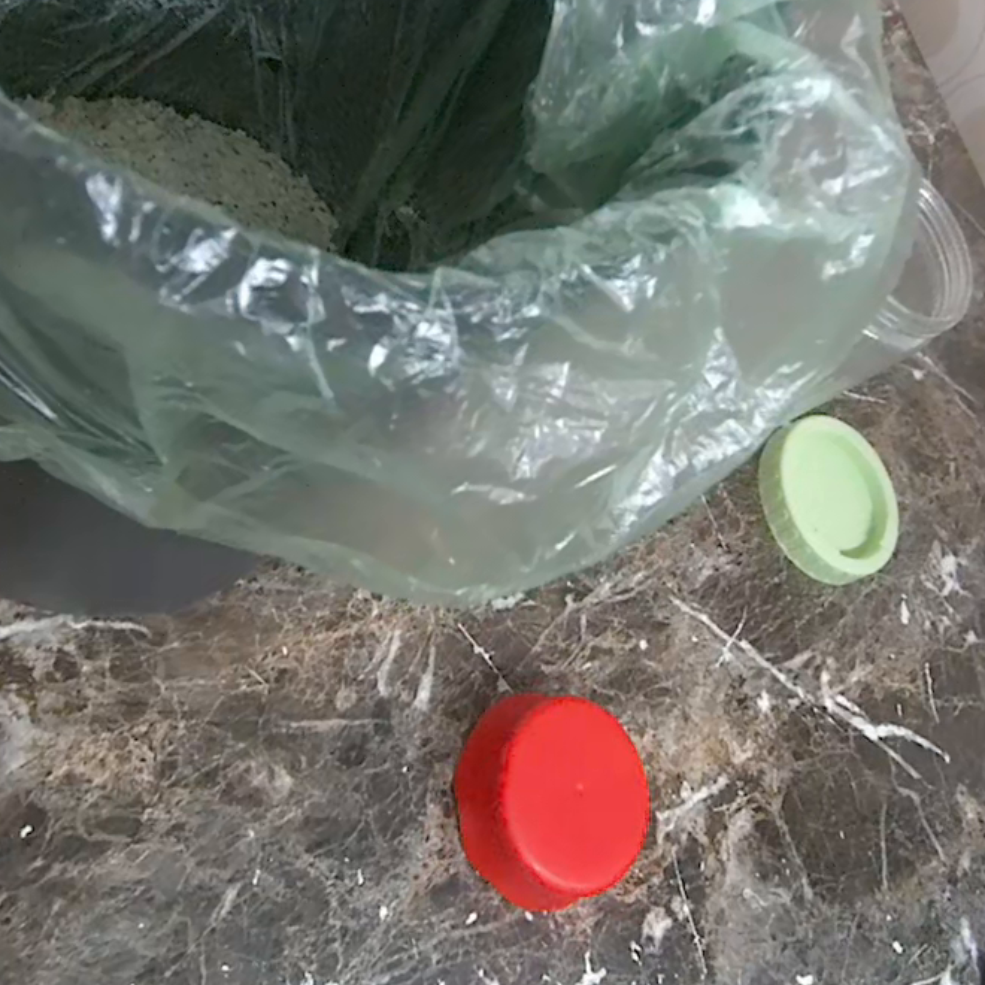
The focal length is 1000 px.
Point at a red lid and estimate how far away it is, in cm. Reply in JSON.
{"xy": [545, 784], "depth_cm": 36.0}
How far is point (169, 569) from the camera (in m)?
0.333
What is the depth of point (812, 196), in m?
0.181
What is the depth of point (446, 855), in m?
0.365
